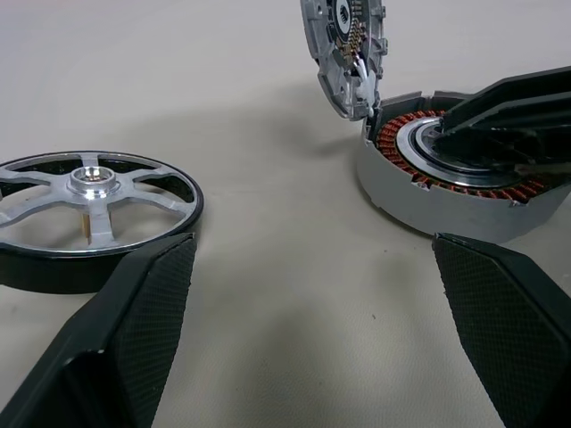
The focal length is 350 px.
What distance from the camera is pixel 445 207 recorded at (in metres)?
0.141

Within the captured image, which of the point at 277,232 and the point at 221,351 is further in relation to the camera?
the point at 277,232

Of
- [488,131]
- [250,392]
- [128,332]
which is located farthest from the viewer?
[488,131]

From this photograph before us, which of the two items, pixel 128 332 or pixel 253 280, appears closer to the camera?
pixel 128 332

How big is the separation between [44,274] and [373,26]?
19.1 cm

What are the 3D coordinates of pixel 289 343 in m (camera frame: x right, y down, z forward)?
(0.002, 0.044, 0.119)

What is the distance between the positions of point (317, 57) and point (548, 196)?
4.33 inches

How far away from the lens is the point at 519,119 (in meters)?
0.140

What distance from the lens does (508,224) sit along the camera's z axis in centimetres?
14.2

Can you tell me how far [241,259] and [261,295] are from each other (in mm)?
21

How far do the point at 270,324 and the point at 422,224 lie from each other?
0.259ft

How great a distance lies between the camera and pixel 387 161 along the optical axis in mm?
151

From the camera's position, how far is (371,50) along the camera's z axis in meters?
0.185

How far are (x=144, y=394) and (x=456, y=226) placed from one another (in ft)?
0.427

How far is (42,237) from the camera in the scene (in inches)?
6.01

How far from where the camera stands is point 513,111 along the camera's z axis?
142 millimetres

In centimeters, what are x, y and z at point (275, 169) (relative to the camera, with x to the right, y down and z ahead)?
(-0.5, -2.6, 19.3)

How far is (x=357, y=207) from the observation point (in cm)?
17.3

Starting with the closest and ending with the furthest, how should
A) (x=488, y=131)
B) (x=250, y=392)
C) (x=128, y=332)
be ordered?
(x=128, y=332) < (x=250, y=392) < (x=488, y=131)

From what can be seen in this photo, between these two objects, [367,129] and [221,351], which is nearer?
[221,351]

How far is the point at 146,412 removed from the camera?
66 millimetres

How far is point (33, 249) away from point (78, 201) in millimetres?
29

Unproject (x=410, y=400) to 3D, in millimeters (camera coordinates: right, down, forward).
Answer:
(39, 56, 105)
